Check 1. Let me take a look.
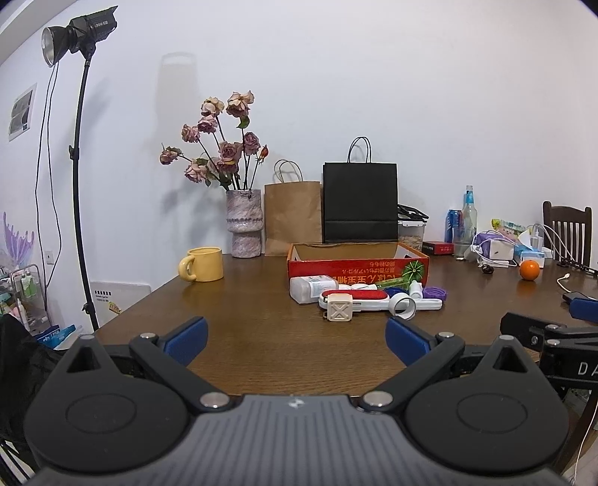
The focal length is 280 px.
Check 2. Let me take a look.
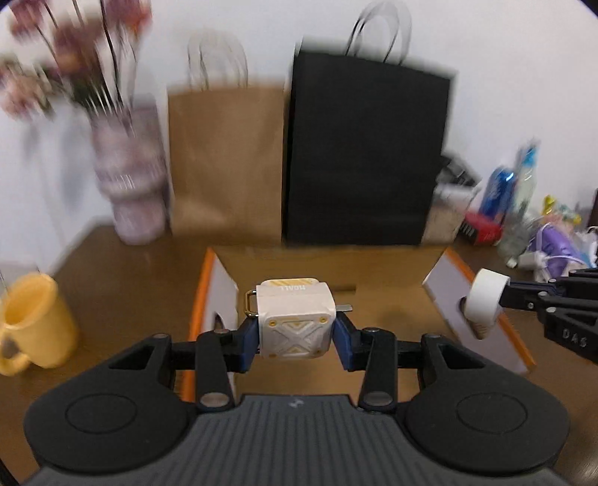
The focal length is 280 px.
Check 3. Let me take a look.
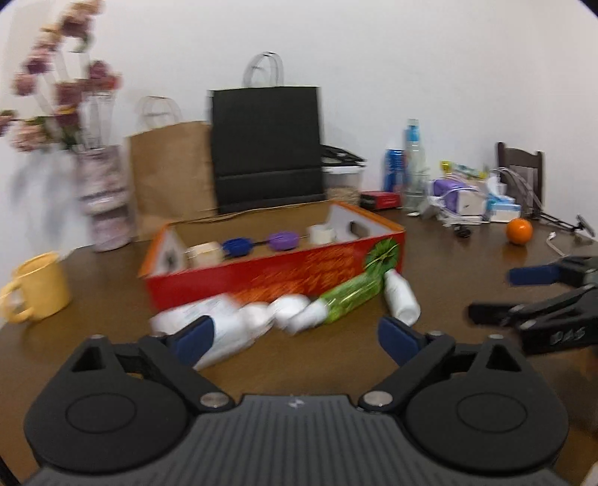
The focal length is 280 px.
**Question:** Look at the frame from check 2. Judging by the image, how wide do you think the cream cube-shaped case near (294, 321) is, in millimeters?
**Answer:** 39 mm

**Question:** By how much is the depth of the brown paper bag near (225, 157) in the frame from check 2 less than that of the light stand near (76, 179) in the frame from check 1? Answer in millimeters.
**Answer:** 298 mm

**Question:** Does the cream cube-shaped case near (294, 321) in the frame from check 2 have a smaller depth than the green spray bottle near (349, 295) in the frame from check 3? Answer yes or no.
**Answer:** yes

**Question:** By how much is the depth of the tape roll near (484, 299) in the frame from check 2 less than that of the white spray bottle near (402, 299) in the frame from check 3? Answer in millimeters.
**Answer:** 111 mm

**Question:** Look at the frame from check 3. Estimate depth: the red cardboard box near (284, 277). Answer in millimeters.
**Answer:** 314 mm

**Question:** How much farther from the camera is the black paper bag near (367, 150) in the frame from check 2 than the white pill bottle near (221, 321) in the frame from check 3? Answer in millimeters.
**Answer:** 168 mm

